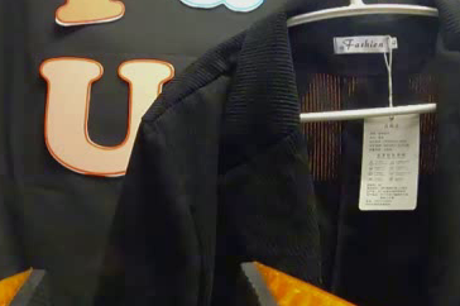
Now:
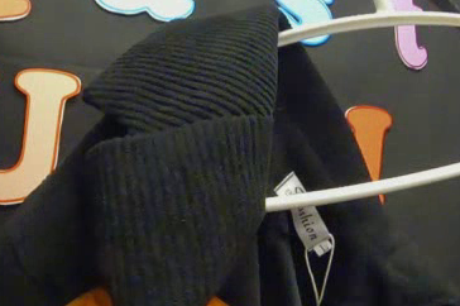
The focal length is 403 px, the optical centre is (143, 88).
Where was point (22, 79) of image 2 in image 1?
[124, 69]
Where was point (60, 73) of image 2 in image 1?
[155, 62]
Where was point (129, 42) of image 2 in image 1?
[212, 32]
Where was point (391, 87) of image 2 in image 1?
hidden
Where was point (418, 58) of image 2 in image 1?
out of view
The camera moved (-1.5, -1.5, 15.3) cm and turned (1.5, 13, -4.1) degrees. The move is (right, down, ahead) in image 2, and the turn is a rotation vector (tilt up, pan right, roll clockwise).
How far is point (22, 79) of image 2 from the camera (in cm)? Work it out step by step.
Match in image 1: (124, 69)
Lens distortion: small
Corrected for the turn = (124, 69) rotated by (-1.5, -13, 4.1) degrees = (31, 74)
Shift in x = 31 - 22 = 9 px, too small to triangulate
Depth by eye ≈ 84.4 cm
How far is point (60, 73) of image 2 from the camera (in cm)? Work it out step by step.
Match in image 1: (155, 62)
Lens distortion: small
Corrected for the turn = (155, 62) rotated by (-1.5, -13, 4.1) degrees = (64, 70)
Shift in x = 64 - 60 = 4 px, too small to triangulate
Depth by eye ≈ 85.9 cm
